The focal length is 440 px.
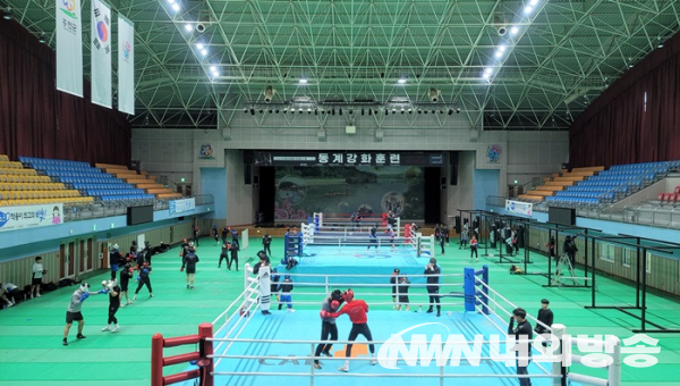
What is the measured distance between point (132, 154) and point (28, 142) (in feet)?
47.7

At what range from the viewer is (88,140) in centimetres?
2973

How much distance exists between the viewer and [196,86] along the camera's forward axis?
33.8m

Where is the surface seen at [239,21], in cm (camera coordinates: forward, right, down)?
(2361, -541, -926)

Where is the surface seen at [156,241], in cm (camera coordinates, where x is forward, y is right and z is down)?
(3033, -1268, 334)

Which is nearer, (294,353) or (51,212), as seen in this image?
(294,353)

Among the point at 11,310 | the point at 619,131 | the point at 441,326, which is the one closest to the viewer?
the point at 441,326

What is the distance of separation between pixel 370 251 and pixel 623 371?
15.8 m

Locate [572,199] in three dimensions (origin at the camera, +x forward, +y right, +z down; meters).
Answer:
(28.11, 14.95, 0.40)

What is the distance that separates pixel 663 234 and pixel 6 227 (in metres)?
22.6

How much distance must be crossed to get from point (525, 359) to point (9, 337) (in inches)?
520

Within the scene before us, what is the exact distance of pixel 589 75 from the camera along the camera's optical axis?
30406 mm

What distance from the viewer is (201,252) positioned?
28641 mm

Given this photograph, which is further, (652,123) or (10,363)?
(652,123)

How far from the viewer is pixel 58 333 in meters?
12.5

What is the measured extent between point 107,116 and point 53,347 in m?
25.6

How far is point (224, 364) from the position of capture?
27.3ft

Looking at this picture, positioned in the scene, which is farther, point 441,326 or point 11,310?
point 11,310

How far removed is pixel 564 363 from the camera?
6.21 m

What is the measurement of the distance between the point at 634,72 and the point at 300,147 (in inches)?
954

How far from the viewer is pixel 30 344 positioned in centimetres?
1155

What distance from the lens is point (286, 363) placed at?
871 cm

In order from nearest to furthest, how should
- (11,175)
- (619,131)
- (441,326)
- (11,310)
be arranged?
1. (441,326)
2. (11,310)
3. (11,175)
4. (619,131)
